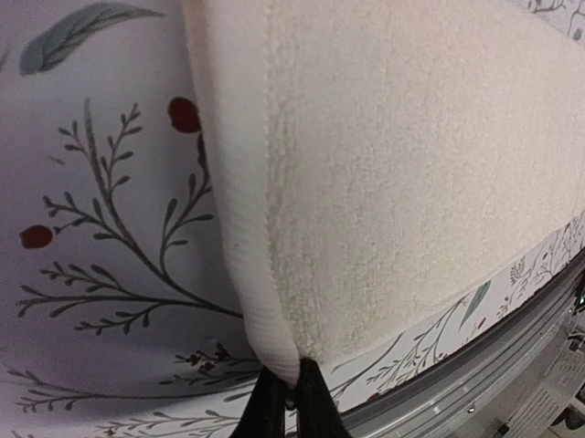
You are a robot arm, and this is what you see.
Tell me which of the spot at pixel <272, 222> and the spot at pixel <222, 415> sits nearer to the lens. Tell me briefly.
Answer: the spot at pixel <272, 222>
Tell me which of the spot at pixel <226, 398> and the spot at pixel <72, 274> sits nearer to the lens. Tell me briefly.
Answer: the spot at pixel <72, 274>
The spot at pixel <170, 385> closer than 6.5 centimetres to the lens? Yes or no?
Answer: No.
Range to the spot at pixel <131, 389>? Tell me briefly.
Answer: 7.8 centimetres, roughly.
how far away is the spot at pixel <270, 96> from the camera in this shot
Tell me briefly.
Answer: Somewhere near 6.6 centimetres.
